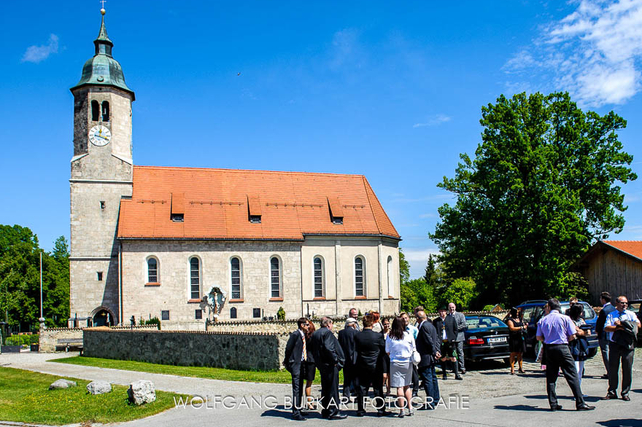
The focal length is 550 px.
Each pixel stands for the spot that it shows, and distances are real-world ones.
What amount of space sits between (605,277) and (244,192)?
82.3 feet

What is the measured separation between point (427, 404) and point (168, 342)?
43.9 feet

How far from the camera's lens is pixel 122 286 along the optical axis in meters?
35.5

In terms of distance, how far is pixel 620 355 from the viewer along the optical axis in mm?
11096

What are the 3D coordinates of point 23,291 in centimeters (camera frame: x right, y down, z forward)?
(-3096, 817, 5766)

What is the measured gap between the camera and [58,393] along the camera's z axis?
14370mm

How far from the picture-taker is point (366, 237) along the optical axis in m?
40.8

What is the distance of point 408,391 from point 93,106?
113 feet

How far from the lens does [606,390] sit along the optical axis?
39.8 feet

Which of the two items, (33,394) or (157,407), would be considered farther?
(33,394)

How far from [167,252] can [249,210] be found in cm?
653

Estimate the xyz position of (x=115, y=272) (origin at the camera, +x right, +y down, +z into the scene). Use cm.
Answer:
(-1362, 390, 3672)

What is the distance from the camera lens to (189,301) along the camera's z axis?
36.6m

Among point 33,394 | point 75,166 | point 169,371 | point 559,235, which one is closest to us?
point 33,394

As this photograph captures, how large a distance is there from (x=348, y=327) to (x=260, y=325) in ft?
52.0

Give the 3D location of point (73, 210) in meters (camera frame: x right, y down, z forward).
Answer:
(-16.54, -0.22, 36.97)

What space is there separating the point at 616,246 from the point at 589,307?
61.1 feet

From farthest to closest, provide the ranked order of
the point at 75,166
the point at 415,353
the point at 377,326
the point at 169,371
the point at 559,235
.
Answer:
the point at 75,166, the point at 559,235, the point at 377,326, the point at 169,371, the point at 415,353

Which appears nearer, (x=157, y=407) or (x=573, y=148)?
(x=157, y=407)

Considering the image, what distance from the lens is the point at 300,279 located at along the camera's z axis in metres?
39.2

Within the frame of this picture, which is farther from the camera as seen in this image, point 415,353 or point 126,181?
point 126,181

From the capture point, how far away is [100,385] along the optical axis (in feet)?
45.4

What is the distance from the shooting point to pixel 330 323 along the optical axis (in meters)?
10.9
